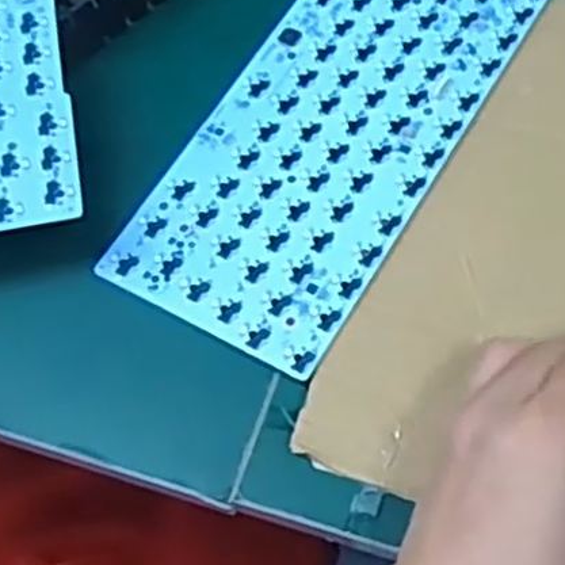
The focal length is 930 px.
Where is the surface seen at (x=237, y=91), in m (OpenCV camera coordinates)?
(-0.023, -0.098, 0.495)

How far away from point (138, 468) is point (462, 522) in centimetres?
15.0

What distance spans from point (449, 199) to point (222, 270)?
11.3cm

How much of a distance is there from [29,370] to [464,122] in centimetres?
24.5

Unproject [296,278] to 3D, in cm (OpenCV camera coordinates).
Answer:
(0.7, -0.1, 43.6)

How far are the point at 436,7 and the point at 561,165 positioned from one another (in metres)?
0.113

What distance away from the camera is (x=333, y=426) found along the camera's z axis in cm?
40.3

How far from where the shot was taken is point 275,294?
43.3cm

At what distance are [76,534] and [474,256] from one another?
738mm

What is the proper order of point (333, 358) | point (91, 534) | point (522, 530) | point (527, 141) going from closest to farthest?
point (522, 530), point (333, 358), point (527, 141), point (91, 534)

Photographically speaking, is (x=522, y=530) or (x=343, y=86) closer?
(x=522, y=530)

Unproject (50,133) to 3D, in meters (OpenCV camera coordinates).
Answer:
(-0.108, -0.069, 0.451)

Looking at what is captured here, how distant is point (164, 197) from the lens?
1.544ft

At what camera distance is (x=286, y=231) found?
1.473ft

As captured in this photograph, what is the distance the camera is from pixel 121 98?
538 mm

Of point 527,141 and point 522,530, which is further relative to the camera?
point 527,141

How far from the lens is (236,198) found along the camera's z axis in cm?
46.3

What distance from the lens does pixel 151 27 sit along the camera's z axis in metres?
0.538

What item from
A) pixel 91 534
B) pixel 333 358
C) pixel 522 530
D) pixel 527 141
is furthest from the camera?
pixel 91 534

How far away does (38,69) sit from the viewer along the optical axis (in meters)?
0.466

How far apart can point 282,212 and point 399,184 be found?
58mm

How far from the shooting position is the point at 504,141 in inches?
18.29
